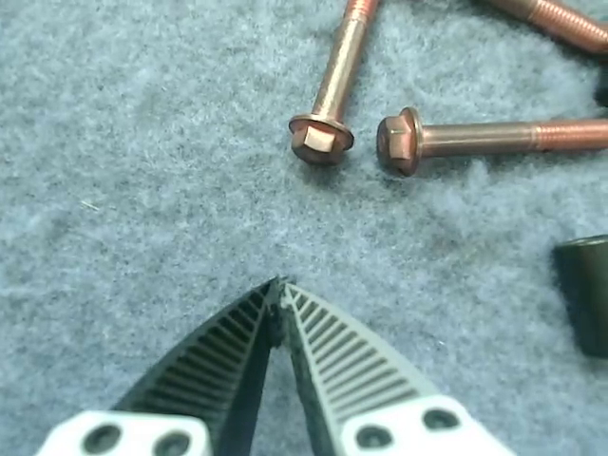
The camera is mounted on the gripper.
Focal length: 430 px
range to the spot at pixel (272, 226): 138mm.
the spot at pixel (321, 190) distance to camera: 139mm.
the spot at pixel (187, 157) observed depth: 140mm.
